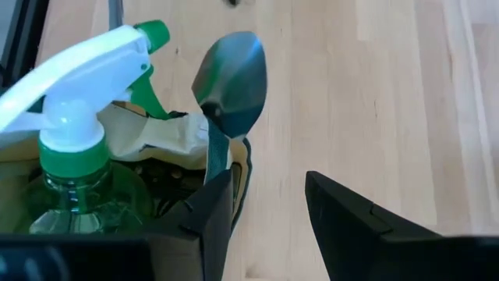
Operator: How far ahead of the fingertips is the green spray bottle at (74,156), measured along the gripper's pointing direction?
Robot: around 0.015 meters
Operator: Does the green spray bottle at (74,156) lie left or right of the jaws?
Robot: left
